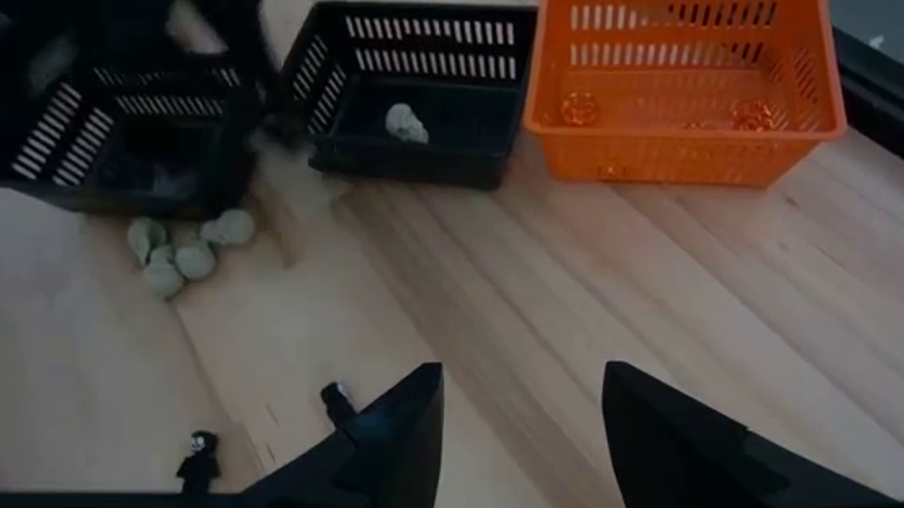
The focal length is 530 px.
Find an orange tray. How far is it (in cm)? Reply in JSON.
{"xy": [685, 86], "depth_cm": 34.3}
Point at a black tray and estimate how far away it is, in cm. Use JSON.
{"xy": [122, 136], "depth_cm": 40.1}
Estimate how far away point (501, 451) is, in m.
0.268
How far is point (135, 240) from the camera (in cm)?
34.0
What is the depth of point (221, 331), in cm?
32.1
